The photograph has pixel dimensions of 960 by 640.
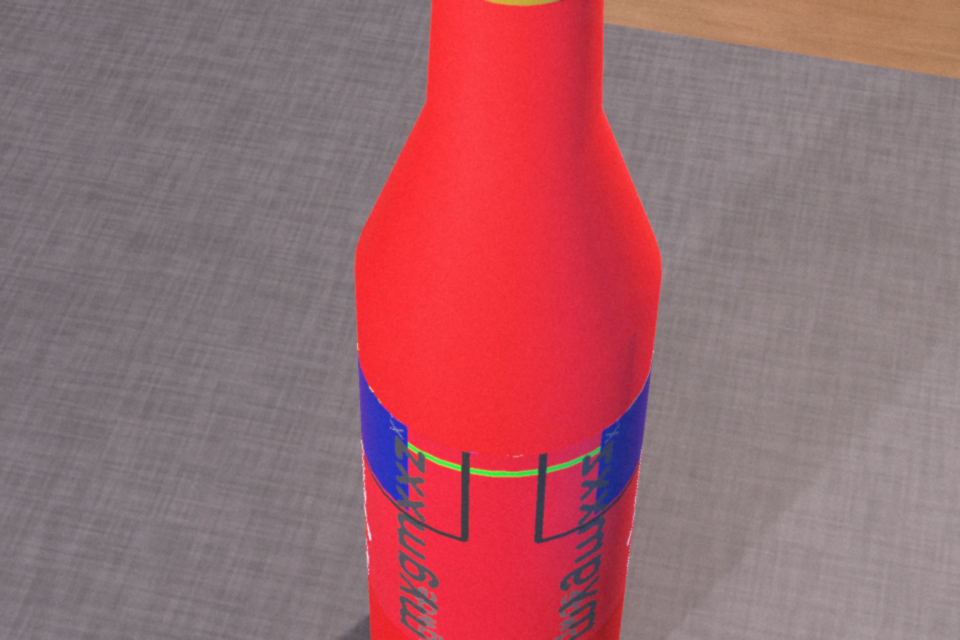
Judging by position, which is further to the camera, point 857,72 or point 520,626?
point 857,72

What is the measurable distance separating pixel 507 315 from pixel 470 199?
0.93 inches

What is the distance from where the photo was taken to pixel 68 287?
1.910 feet

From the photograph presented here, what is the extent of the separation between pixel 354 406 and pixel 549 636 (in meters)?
0.13

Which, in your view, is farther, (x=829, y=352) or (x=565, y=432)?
(x=829, y=352)

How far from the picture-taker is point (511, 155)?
35.8cm

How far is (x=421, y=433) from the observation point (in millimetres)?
400

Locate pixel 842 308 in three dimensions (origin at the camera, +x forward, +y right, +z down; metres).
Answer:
(0.581, 0.103, -0.003)

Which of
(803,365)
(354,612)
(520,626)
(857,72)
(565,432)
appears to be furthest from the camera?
(857,72)

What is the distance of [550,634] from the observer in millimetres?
447

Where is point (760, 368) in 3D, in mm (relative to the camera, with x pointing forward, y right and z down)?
(566, 77, 13)

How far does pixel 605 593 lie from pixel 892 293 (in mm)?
175

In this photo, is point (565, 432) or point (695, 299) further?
point (695, 299)

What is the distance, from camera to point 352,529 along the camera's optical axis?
0.53m

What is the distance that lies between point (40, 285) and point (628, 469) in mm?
226

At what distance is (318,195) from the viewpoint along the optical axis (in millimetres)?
609

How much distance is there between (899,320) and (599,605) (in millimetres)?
168

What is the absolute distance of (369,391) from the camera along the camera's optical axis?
410 mm

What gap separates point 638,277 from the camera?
1.268 feet

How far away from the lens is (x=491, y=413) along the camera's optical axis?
0.39m

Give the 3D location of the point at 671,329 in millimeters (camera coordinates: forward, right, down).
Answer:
(575, 54, 3)

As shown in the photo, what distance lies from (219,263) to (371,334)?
0.665 feet

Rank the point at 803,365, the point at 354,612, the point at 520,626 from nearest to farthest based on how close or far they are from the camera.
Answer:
the point at 520,626
the point at 354,612
the point at 803,365
